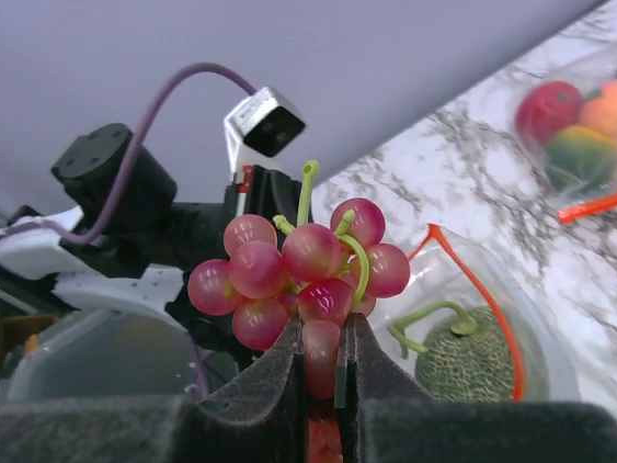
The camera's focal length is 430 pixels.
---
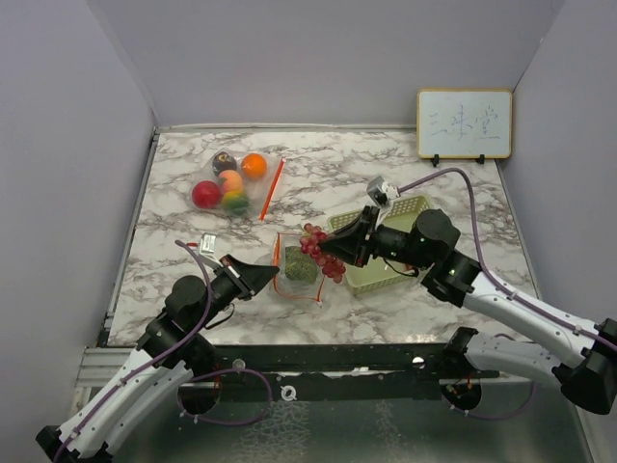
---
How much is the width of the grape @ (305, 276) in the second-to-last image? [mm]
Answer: 19 mm
